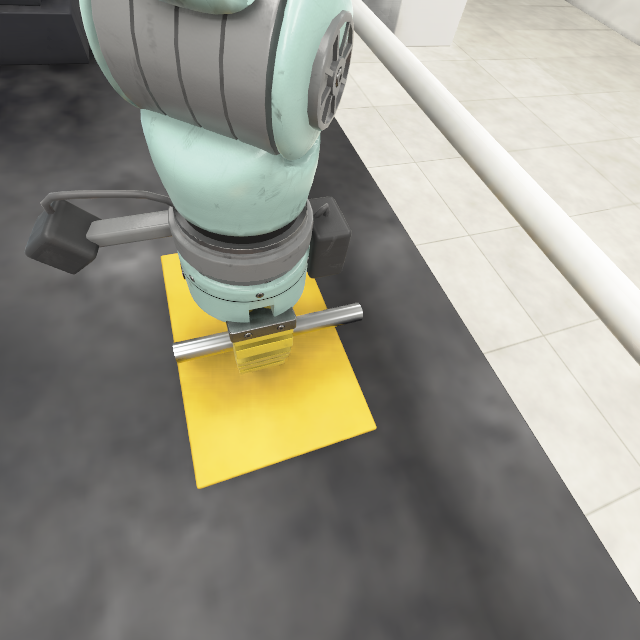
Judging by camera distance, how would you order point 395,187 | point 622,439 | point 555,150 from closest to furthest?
point 622,439, point 395,187, point 555,150

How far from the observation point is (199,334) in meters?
0.306

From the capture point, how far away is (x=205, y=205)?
0.429 feet

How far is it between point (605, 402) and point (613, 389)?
8.2 centimetres

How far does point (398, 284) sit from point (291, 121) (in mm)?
281

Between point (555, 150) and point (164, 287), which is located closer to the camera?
point (164, 287)

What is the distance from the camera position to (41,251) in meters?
0.158

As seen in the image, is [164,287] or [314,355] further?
[164,287]

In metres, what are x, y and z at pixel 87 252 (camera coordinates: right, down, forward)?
(-0.107, -0.031, 0.163)

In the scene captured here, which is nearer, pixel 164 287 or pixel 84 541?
pixel 84 541

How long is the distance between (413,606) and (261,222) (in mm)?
253

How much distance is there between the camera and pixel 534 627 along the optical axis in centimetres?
22.9

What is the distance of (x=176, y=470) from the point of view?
25.2 centimetres

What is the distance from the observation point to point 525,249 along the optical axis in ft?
5.817

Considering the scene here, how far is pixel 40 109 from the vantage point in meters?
0.451

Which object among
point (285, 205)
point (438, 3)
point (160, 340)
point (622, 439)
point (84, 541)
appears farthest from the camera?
point (622, 439)

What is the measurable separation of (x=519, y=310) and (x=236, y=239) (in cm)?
167.6

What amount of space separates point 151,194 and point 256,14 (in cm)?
9.3

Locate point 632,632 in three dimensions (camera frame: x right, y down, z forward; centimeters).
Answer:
(20.7, 20.7, 23.4)

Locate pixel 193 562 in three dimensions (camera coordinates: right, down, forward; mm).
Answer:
(-81, 155, 225)

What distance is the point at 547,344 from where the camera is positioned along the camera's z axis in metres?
1.476

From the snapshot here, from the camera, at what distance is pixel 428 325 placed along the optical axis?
346mm

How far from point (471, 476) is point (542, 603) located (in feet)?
0.276
